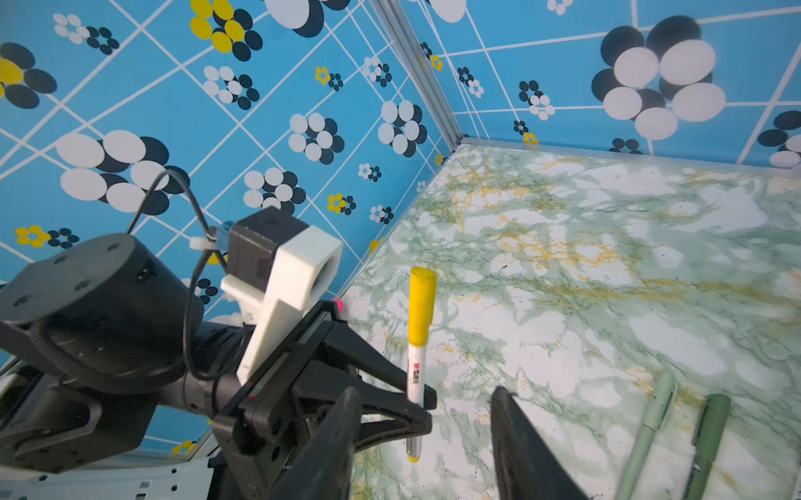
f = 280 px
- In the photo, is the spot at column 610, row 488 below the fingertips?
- Yes
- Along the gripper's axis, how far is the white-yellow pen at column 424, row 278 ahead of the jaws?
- 5 centimeters
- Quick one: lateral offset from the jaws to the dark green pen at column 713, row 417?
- Right 27 centimeters
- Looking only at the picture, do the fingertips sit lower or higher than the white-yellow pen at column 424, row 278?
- Lower
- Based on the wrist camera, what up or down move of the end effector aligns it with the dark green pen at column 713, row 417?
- Down 17 centimeters
